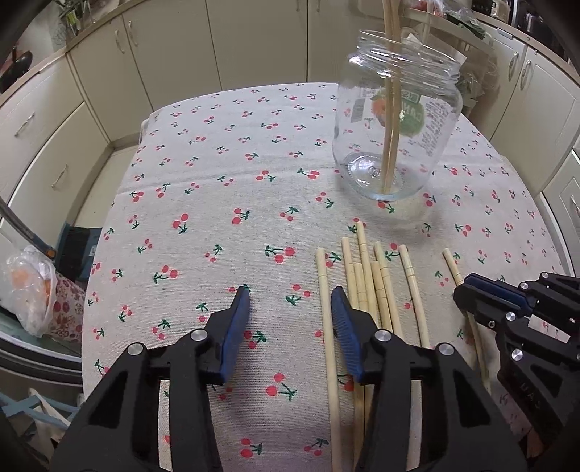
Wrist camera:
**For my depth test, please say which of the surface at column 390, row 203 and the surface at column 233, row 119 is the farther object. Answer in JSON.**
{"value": "surface at column 233, row 119"}

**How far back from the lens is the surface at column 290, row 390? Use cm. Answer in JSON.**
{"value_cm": 10.0}

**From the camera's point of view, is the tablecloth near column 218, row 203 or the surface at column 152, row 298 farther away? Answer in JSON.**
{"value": "tablecloth near column 218, row 203"}

